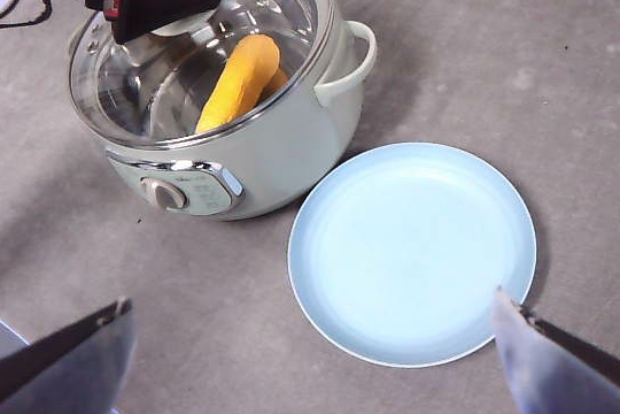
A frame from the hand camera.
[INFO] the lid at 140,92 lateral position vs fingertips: Left by 6.7 in
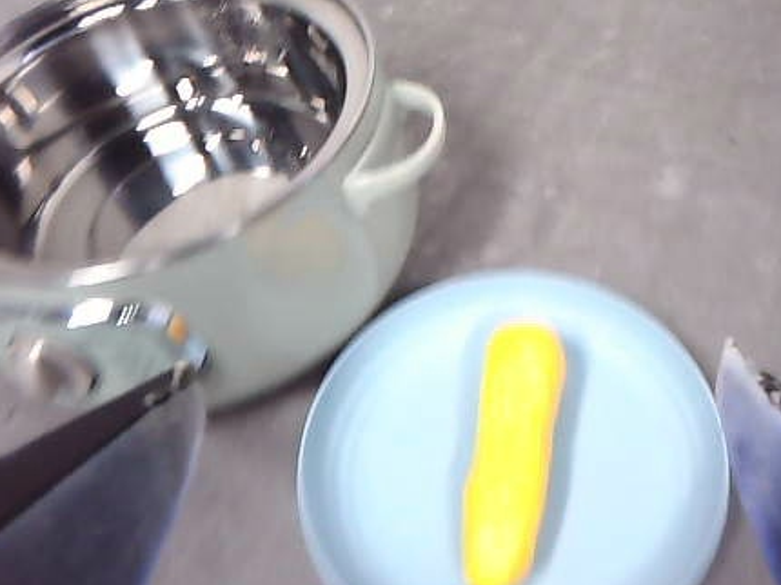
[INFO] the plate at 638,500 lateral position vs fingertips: Right by 3.2 in
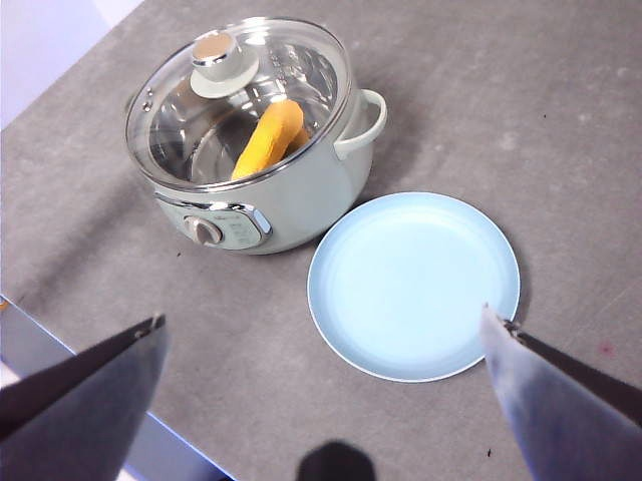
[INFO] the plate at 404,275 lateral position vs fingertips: Right by 3.0 in
